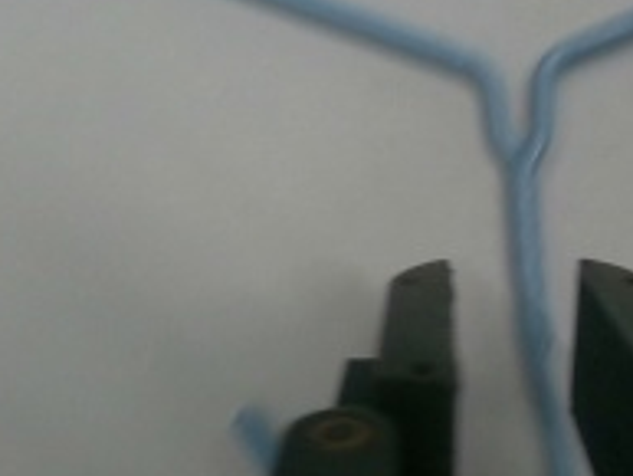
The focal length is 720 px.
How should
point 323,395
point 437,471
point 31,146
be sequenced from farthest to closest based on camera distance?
point 31,146, point 323,395, point 437,471

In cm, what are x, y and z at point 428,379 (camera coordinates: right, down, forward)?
(1.2, 1.5, 7.5)

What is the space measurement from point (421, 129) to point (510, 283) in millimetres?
34

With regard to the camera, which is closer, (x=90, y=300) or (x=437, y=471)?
(x=437, y=471)

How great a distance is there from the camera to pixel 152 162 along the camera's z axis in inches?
5.75

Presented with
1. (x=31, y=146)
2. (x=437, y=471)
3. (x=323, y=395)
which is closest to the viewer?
(x=437, y=471)

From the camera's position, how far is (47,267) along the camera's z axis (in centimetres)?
14.6

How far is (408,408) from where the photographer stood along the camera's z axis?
0.246ft

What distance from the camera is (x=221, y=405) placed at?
5.31 inches

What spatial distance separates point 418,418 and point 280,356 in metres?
0.062

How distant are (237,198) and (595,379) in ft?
0.262

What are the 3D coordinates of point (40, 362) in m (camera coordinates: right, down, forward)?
(-0.050, 0.024, 0.143)

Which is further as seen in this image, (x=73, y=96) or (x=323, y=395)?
(x=73, y=96)

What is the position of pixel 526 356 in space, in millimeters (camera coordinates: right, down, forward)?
(38, 21, 125)

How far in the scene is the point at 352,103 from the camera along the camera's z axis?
14.0cm

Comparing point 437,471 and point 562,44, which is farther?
point 562,44

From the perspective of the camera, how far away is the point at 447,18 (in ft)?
0.458

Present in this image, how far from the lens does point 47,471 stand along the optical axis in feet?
0.456

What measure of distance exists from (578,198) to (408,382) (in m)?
0.070

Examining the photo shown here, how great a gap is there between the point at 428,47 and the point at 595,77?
0.033 m

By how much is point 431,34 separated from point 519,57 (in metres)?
0.018

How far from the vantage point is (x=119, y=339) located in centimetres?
14.1

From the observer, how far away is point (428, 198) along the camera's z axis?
0.134m
